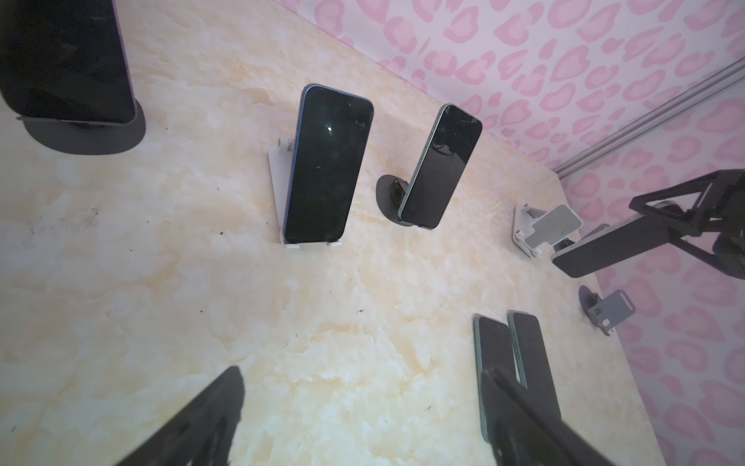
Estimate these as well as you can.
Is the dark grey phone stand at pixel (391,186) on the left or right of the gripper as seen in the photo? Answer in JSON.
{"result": "right"}
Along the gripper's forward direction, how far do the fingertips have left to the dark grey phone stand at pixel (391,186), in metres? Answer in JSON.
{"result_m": 0.337}
